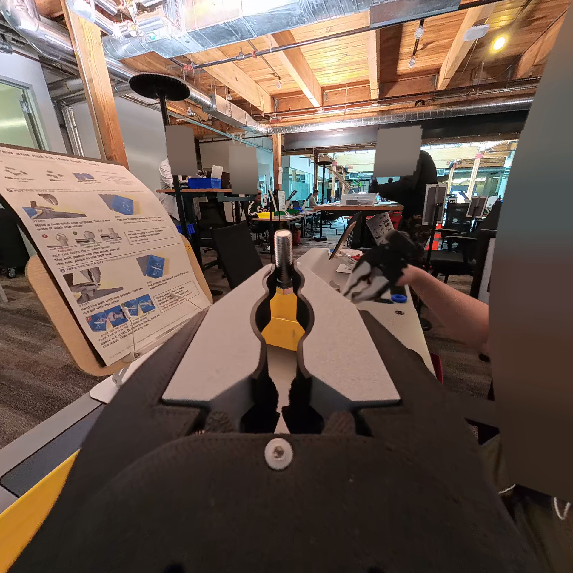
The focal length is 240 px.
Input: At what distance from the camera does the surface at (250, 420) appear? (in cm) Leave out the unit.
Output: 47
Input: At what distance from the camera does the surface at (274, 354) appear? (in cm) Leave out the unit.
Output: 68
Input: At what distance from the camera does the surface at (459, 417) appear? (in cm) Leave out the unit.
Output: 6
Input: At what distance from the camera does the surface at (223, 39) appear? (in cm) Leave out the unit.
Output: 238
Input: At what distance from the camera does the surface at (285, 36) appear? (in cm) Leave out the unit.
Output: 336
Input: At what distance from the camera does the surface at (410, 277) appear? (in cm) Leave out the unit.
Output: 53
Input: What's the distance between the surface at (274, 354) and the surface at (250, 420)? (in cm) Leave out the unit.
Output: 23
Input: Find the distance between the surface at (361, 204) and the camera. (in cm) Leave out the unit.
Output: 220
